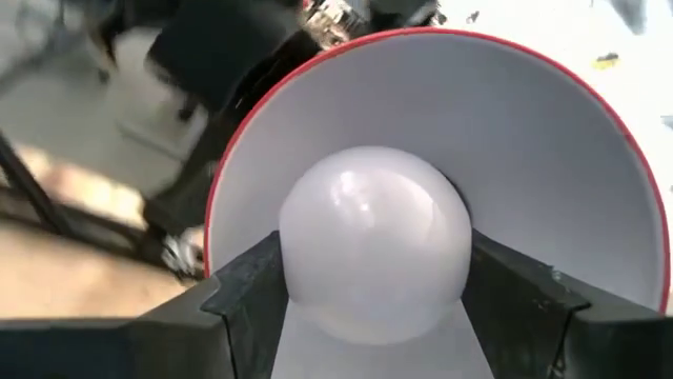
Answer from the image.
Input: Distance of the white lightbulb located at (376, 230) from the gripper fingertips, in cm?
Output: ~2.0 cm
